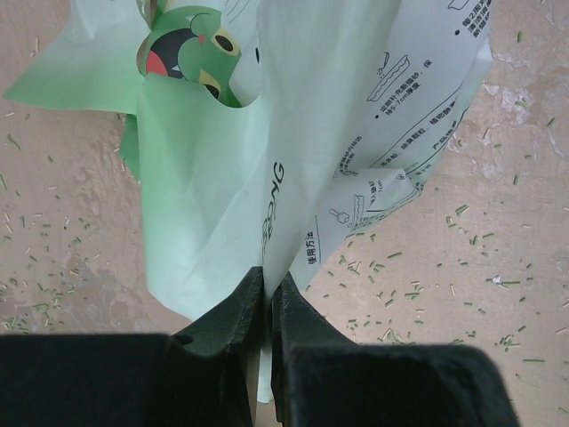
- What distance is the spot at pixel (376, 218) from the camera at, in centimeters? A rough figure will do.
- 19 cm
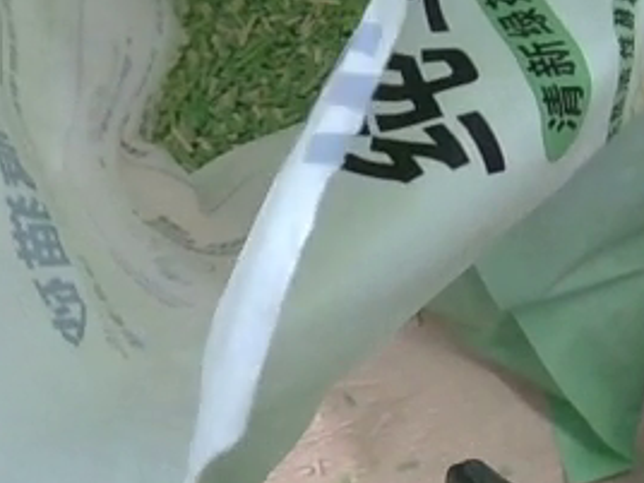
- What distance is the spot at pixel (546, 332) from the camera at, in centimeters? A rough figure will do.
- 24 cm
